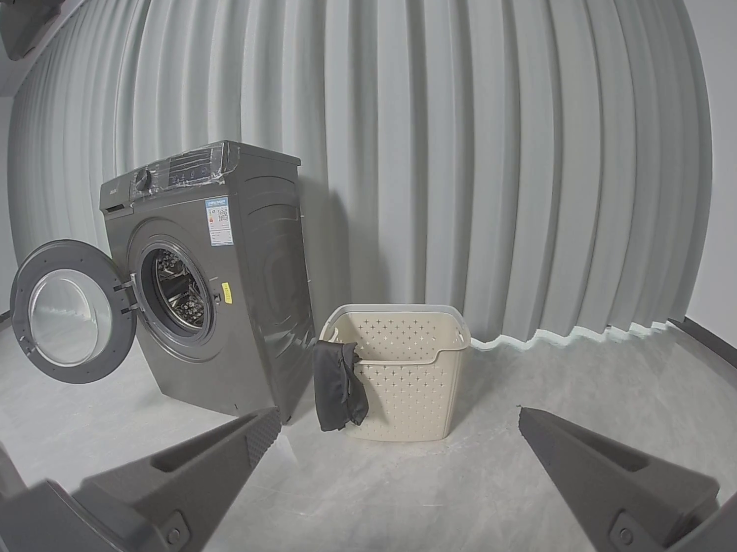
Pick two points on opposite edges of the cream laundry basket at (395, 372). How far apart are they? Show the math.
Physical span: about 42.6 cm
Edge pixels: (395, 304), (395, 441)
Apparent span = 441 - 304 = 137 px
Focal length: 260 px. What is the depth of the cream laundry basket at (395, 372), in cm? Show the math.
Depth = focal length * physical span / apparent span = 260 * 42.6 / 137 = 80.8 cm
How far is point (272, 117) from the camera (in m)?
0.931
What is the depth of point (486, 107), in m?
0.876
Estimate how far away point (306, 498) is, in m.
0.520
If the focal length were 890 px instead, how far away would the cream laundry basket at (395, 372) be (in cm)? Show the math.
Depth = focal length * physical span / apparent span = 890 * 42.6 / 137 = 276.7 cm
